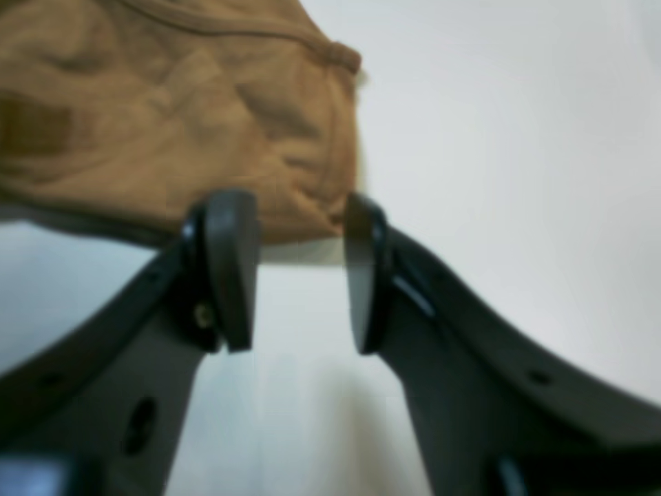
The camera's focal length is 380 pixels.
**Question:** How far does the camera sit from the t-shirt at pixel <120, 131> in meters?
**Answer:** Approximately 0.165 metres.

**Question:** How far does the camera sit from the table at pixel <547, 207> in meters?
**Answer:** Approximately 0.197 metres.

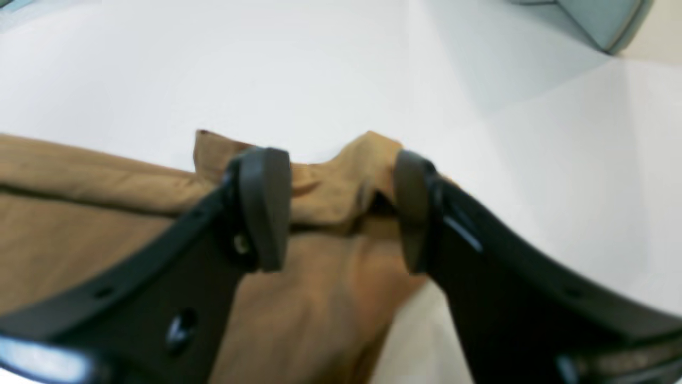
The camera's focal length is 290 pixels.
**Question:** How far does the camera sit from the cloth at pixel <319, 266> in meters?
**Answer:** Approximately 0.175 metres.

**Question:** How far does the camera sit from point <386, 213> in meters?
**Answer:** Approximately 0.181 metres.

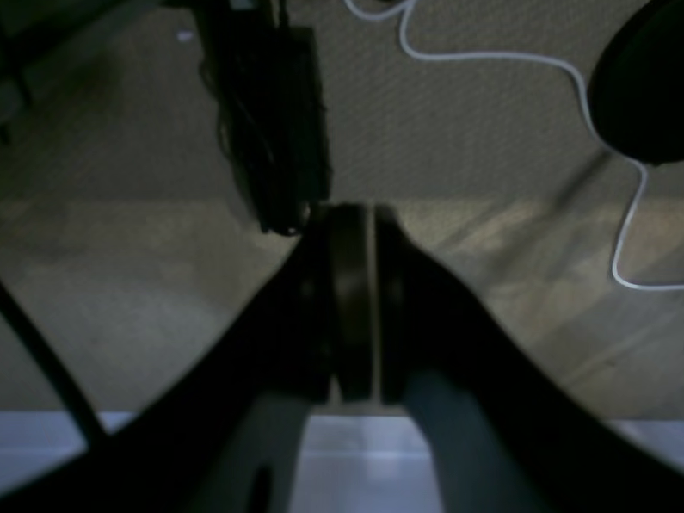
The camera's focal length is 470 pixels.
**Question:** How far does the camera sit from point <581, 228> in meters?
**Answer:** Approximately 0.643 metres.

**Question:** How far does the camera sit from point <583, 84> in meters?
**Answer:** Approximately 0.514 metres.

